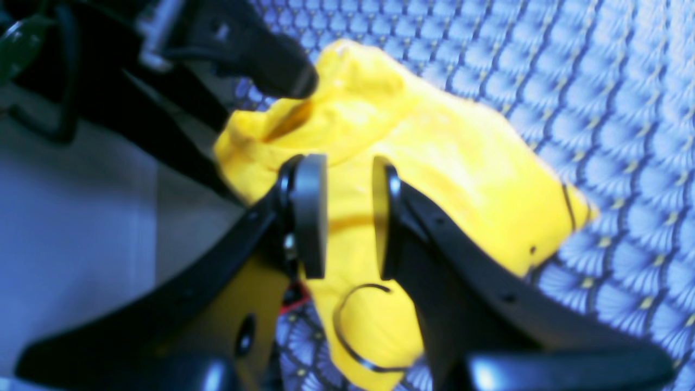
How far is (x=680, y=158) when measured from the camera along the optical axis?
180mm

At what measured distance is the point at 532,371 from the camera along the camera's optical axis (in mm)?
39

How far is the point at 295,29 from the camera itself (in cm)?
35.7

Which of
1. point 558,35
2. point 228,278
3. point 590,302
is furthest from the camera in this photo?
point 558,35

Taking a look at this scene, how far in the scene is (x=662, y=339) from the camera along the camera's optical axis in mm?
156

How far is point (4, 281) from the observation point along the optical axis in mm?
861

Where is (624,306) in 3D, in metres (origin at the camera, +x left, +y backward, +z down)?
(-0.157, -0.167, 0.063)

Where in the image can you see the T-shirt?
(446, 163)

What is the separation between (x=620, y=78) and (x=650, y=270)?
13.2 cm

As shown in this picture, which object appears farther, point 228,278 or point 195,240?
point 195,240

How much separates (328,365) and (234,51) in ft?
0.69

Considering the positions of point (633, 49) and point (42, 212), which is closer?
point (633, 49)

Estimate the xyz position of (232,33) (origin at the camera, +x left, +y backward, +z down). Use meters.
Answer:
(0.061, -0.156, -0.085)

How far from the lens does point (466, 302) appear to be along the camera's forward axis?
6.0 cm

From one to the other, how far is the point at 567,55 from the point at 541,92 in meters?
0.04

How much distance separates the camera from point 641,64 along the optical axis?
204 millimetres

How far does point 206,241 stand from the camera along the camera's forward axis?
1.20 meters

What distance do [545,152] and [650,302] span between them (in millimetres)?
105
